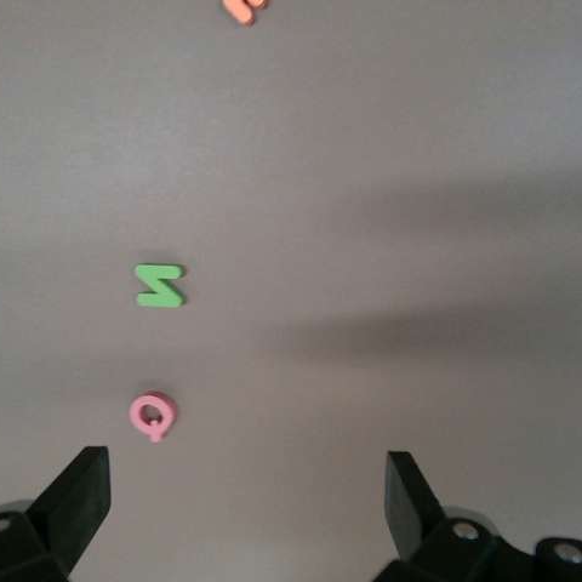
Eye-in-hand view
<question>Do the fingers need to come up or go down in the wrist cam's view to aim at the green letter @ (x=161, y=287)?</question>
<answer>up</answer>
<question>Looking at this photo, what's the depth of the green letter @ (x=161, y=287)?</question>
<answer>325 mm</answer>
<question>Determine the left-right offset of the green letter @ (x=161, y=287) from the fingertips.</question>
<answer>left: 70 mm</answer>
